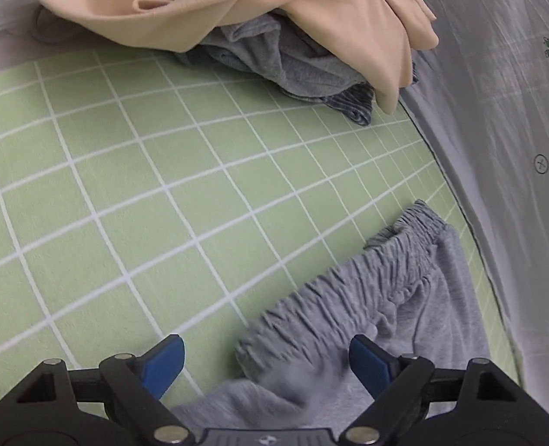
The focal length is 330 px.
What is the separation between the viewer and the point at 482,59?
0.389 m

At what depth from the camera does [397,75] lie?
31.9cm

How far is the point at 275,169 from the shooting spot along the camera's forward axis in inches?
9.95

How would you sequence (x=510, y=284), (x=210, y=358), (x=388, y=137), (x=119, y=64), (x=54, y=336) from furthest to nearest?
(x=510, y=284) → (x=388, y=137) → (x=119, y=64) → (x=210, y=358) → (x=54, y=336)

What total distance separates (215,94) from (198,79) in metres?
0.020

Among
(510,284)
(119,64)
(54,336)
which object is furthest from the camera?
(510,284)

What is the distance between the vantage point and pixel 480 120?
43.2 centimetres

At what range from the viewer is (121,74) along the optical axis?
0.206 meters

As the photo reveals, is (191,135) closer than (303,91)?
Yes

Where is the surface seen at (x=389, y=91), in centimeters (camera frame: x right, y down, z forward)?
(12.1, -14.3, 31.3)

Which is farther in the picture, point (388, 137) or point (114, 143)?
point (388, 137)

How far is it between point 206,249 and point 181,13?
0.137 meters

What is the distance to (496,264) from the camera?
45.8 centimetres

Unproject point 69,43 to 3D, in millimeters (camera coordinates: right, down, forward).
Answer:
(-158, -149, 190)

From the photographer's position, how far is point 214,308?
0.589 ft

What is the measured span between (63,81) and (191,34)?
97 mm

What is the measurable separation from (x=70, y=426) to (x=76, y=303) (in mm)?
102

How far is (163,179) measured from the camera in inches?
7.63

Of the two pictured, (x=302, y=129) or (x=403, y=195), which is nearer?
(x=302, y=129)

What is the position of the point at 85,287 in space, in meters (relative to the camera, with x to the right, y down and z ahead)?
(-0.096, 0.030, 0.143)

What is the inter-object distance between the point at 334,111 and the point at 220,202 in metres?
0.204

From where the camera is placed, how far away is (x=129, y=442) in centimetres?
4.9

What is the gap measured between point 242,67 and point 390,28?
0.155 meters
